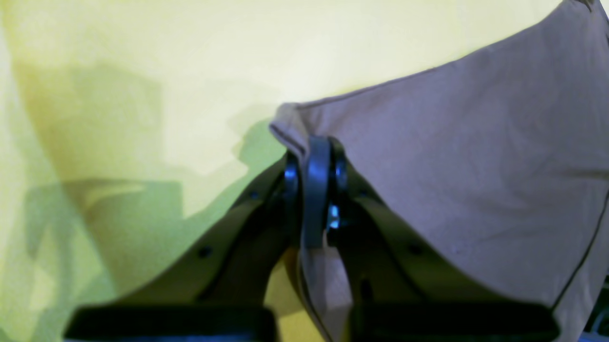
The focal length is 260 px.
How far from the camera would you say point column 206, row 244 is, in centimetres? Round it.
It's roughly 7 cm from the lens.
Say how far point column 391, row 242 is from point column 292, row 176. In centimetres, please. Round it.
Roughly 4 cm in a straight line.
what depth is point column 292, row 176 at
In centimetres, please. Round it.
That's 10 cm.
